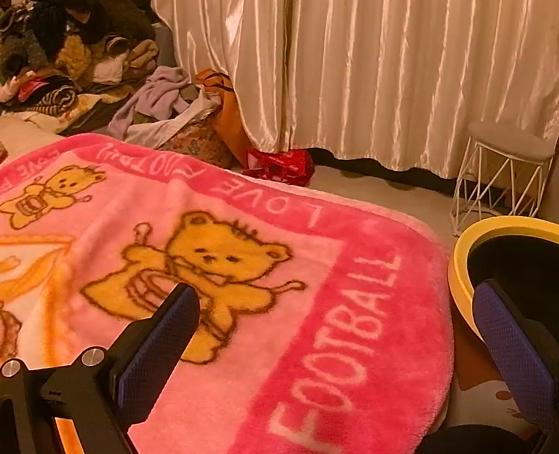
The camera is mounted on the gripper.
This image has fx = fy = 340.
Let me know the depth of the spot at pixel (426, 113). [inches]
Somewhere near 50.4 inches.
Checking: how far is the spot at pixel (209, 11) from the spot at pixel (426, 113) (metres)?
That's roughly 1.206 metres.
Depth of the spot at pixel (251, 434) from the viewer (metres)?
The depth is 0.198 metres.
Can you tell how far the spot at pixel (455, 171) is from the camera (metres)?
It's about 1.333 metres away.
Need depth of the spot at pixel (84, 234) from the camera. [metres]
0.361 metres or so.
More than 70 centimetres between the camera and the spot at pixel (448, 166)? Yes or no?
yes
